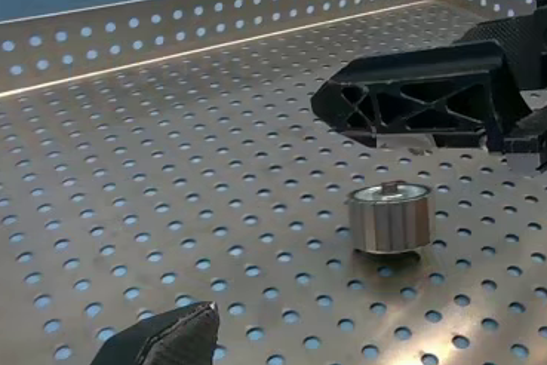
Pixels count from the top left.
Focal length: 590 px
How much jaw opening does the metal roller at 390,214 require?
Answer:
roughly 4 cm
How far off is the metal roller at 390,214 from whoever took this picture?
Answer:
roughly 26 cm
